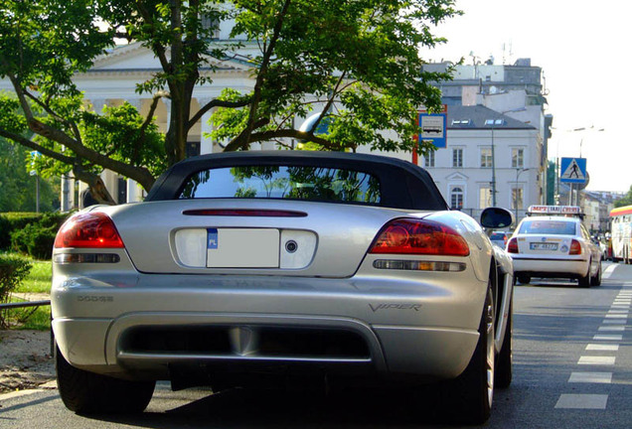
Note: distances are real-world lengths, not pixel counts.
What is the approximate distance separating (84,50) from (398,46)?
6.10m

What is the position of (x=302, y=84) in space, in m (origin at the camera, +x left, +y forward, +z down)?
(0.25, 21.98, -2.41)

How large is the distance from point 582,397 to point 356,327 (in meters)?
2.52

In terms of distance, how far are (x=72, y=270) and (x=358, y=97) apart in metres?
20.8

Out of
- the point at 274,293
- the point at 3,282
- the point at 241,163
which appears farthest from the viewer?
the point at 3,282

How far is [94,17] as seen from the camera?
2220cm

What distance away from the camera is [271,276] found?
5379 millimetres

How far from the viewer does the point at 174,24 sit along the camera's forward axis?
2042cm

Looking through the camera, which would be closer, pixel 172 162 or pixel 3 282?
pixel 3 282

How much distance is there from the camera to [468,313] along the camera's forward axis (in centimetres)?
554

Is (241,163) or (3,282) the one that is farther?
(3,282)

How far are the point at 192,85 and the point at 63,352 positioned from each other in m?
16.1

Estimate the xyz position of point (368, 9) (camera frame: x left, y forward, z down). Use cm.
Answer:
(-104, 2353, -409)

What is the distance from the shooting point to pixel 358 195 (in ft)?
19.5

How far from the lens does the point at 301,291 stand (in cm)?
530

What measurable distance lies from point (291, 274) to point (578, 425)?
1852mm

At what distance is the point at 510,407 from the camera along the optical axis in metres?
6.81

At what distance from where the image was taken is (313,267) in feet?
17.6

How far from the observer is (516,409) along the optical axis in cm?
673

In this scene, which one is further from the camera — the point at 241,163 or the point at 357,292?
the point at 241,163

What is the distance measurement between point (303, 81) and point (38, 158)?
8585 mm

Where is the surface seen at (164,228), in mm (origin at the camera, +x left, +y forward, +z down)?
(713, 5559, 68)

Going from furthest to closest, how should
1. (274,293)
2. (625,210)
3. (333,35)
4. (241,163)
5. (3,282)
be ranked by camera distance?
(625,210), (333,35), (3,282), (241,163), (274,293)
